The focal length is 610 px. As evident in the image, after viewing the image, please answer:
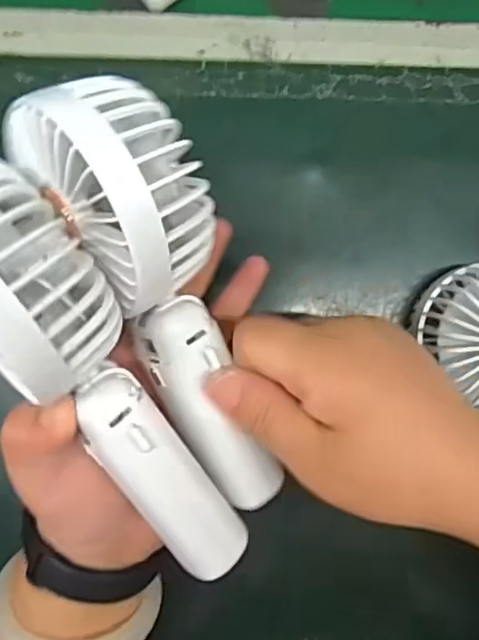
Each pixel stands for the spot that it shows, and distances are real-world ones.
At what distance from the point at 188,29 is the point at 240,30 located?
0.033m

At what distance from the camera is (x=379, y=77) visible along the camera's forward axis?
36.0cm

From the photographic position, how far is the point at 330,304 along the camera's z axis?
364 millimetres

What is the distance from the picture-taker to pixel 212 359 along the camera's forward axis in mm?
242

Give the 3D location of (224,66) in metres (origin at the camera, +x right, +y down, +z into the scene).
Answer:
(-0.009, -0.157, 0.357)

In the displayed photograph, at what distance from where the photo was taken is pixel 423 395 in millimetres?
235

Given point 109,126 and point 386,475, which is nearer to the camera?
point 109,126

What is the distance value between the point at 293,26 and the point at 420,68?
86 mm

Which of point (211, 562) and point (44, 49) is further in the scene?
point (44, 49)

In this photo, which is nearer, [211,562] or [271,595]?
[211,562]

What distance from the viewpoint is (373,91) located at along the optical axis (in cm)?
36.1

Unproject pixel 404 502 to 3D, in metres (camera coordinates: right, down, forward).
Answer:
(0.061, 0.065, 0.228)

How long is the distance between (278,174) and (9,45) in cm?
18.0

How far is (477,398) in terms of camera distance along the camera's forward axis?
32.5 centimetres

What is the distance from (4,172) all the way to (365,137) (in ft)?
0.755

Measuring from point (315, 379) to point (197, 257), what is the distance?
0.209 feet

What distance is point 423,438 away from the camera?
9.01 inches

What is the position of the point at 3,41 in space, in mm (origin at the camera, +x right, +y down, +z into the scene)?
(-142, -169, 357)

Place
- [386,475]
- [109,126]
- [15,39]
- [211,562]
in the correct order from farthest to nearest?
[15,39] → [211,562] → [386,475] → [109,126]

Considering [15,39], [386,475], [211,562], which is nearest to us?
[386,475]

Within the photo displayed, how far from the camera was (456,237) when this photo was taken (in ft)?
1.189

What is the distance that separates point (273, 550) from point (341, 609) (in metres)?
0.049

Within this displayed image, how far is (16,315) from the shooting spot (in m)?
0.187
